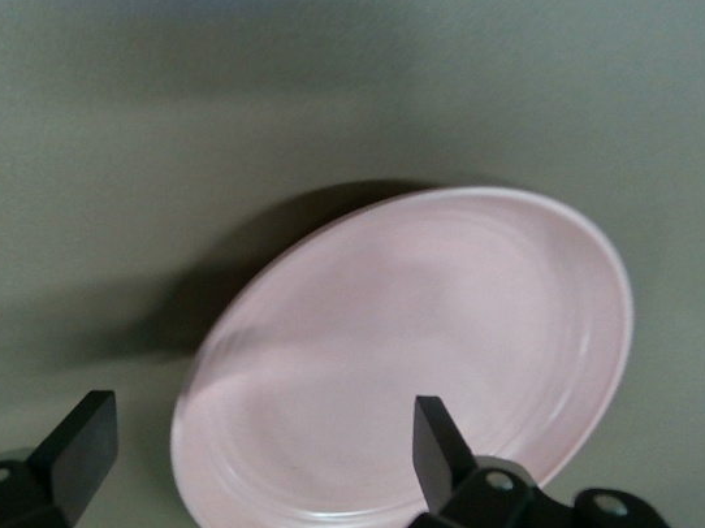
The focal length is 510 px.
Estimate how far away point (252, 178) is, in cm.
17.3
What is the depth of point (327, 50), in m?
0.162
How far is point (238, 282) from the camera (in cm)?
18.8
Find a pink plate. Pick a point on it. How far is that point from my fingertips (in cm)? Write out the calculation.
Where the fingertips would meet: at (266, 422), depth: about 16.4 cm
Pink plate: at (424, 343), depth: about 22.1 cm
Ahead = object depth - fingertip depth = 22.1 - 16.4 = 5.7 cm
Right of the fingertips: about 6.6 cm
Down from the fingertips: about -1.3 cm
Straight-line distance = sqrt(ahead^2 + right^2 + down^2) = sqrt(5.7^2 + 6.6^2 + (-1.3)^2) = 8.8 cm
